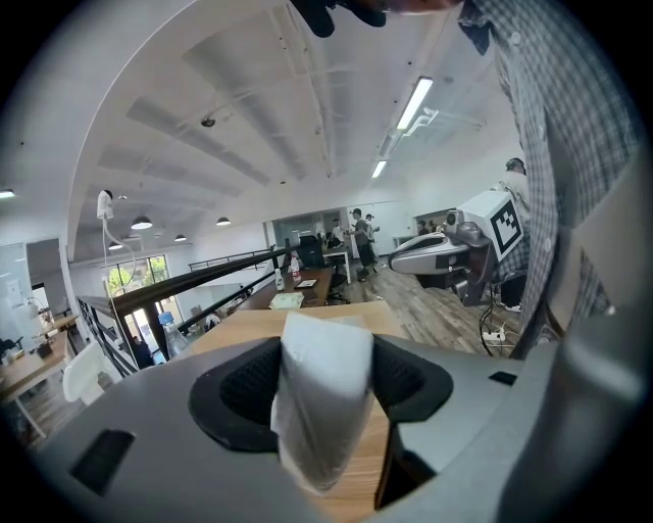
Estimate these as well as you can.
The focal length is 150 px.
In this image, the depth of the spot at pixel [366, 131] is roughly 2.88 m.
The distance from the camera to the spot at pixel [465, 237] is 0.17 m.
Measured in 3D, the distance from the spot at pixel [400, 275] to the spot at pixel [396, 231] is 2.46 m.
From the lens, the spot at pixel [429, 255] is about 0.18 m away.
Measured point to point, the spot at pixel [378, 331] and the spot at pixel [465, 237] are 0.39 m apart.
The spot at pixel [396, 231] is at a depth of 5.13 m.
